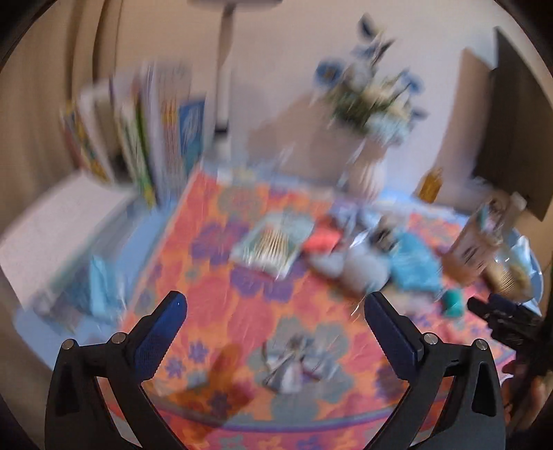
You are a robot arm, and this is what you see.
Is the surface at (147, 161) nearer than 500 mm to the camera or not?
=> yep
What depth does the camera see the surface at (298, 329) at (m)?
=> about 0.240 m
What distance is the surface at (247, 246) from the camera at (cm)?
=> about 32.9 cm
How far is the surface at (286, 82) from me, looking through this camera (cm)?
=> about 41.0 cm
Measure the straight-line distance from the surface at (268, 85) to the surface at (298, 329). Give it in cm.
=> about 49.7 cm
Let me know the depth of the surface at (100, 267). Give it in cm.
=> about 22.3 cm
